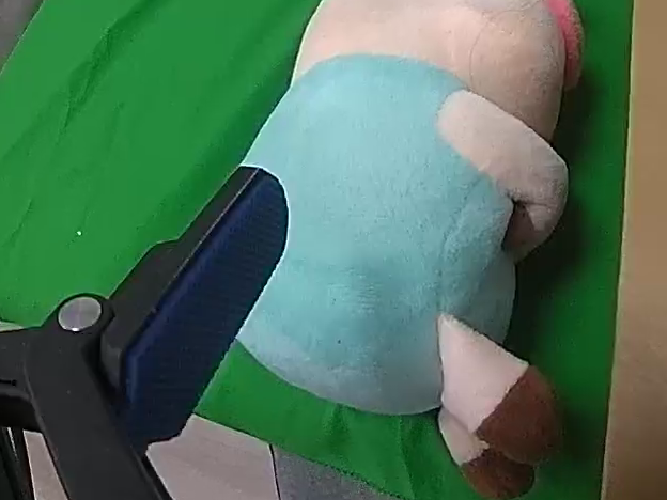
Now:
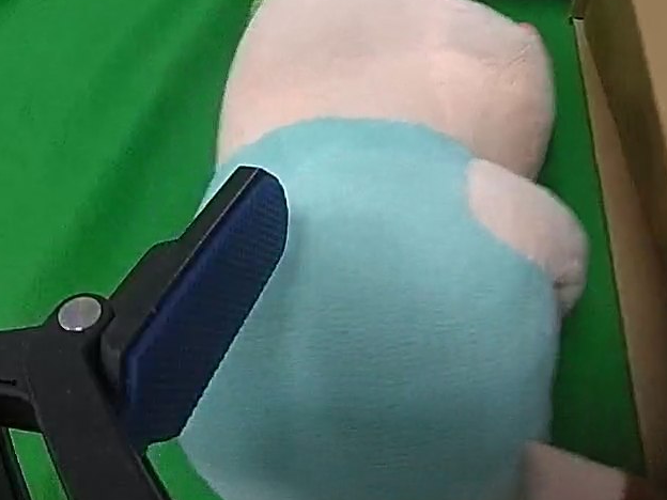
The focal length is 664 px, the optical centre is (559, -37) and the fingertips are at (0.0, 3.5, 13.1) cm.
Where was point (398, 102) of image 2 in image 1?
[411, 45]
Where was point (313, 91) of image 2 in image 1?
[355, 37]
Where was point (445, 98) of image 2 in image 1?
[450, 44]
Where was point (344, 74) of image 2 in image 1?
[374, 24]
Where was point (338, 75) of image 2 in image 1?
[369, 25]
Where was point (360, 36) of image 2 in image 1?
out of view
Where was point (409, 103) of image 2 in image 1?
[421, 46]
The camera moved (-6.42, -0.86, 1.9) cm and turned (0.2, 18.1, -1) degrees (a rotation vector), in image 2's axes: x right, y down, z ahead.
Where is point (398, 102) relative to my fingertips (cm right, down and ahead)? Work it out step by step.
Match in image 1: (411, 45)
Lens distortion: small
With the camera's turn undone = (411, 45) rotated by (-0.2, -18.1, 1) degrees = (163, 54)
Shift in x = 163 - 398 = -235 px
Pixels from centre = 163 - 559 = -396 px
Depth = (focal length × move right - pixels from centre × move ahead) / shift = (664 × (-6.42) - (-396) × 1.9) / (-235) = (-4262.88 - (-752.4)) / (-235) = -3510.48 / (-235) = 14.9 cm
Right of the camera = (x - centre x) × depth / focal length = (398 - 559) × 14.9 / 664 = -3.6 cm
Down from the camera = (y - centre y) × depth / focal length = (102 - (-37)) × 14.9 / 664 = 3.1 cm
Offset = (right, down, depth) - fingertips = (-3.6, 3.1, 14.9) - (0.0, 3.5, 13.1) = (-3.6, -0.4, 1.8) cm
Between the fingers? no
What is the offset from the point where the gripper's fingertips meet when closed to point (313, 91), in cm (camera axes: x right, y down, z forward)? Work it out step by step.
Match in image 1: (355, 37)
Lens distortion: significant, but it mostly cancels in the depth
With the camera's turn undone = (355, 37) rotated by (-0.2, -18.1, 1) degrees = (89, 46)
Shift in x = 89 - 313 = -224 px
Pixels from centre = 89 - 559 = -470 px
Depth = (focal length × move right - pixels from centre × move ahead) / shift = (664 × (-6.42) - (-470) × 1.9) / (-224) = (-4262.88 - (-893)) / (-224) = -3369.88 / (-224) = 15.0 cm
Right of the camera ≈ -5.9 cm
Down from the camera ≈ 3.1 cm
Offset = (right, down, depth) - fingertips = (-5.9, 3.1, 15.0) - (0.0, 3.5, 13.1) = (-5.9, -0.4, 1.9) cm
Between the fingers? no
